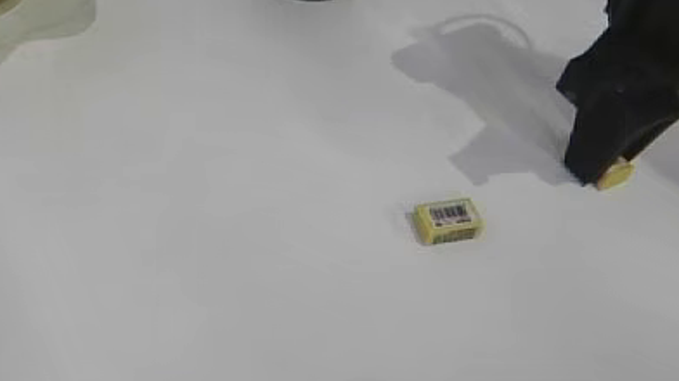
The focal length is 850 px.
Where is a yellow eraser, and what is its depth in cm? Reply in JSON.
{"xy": [452, 220], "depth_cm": 44.7}
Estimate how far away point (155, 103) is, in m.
0.498
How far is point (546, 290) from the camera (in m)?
0.438
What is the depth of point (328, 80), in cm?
52.4
